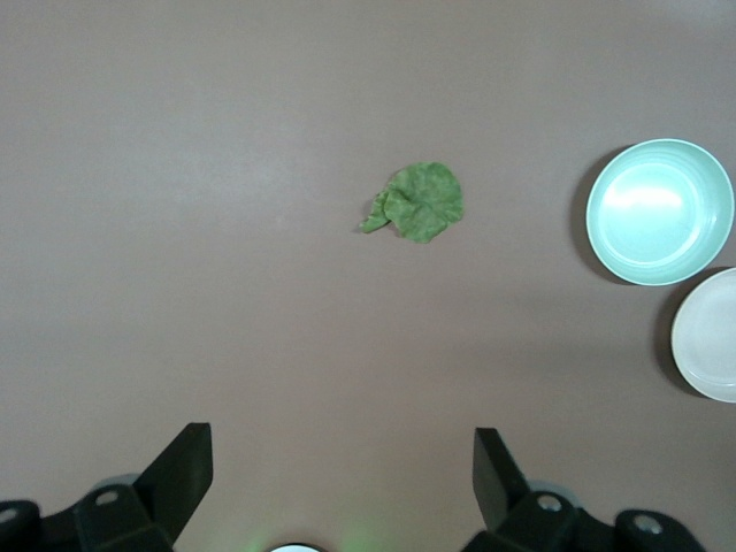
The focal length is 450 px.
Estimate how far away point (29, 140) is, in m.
0.632
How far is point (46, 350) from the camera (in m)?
0.674
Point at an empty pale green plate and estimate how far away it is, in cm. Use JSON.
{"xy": [658, 209], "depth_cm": 61.9}
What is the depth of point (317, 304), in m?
0.655
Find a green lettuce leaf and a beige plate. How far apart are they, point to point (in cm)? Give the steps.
Green lettuce leaf: pixel (420, 201), depth ≈ 62.2 cm
Beige plate: pixel (707, 338), depth ≈ 63.7 cm
Difference across the image ≈ 46.0 cm
Depth difference = 63.7 − 62.2 = 1.5 cm
Straight-line distance = √(difference across the image² + depth difference²) = √(46.0² + 1.5²) = 46.0 cm
